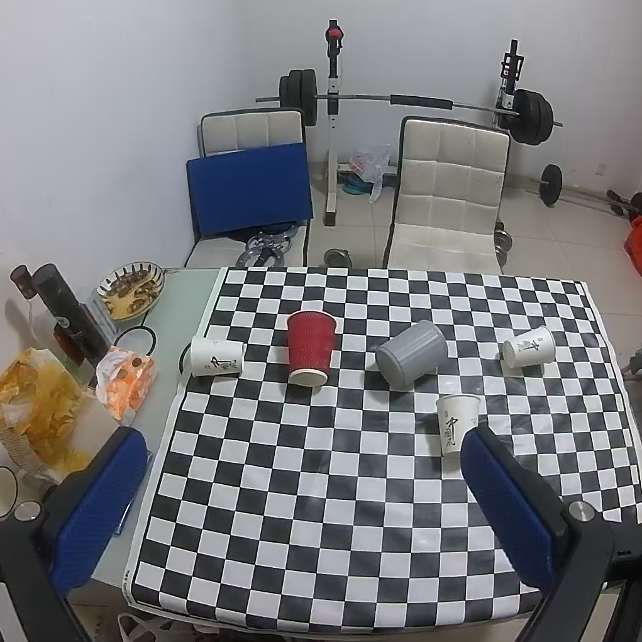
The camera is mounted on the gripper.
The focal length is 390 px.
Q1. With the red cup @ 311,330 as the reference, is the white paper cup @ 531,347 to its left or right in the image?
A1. right

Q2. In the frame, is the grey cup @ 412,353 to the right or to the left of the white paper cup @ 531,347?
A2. left

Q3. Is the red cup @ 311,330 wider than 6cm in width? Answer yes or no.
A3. yes

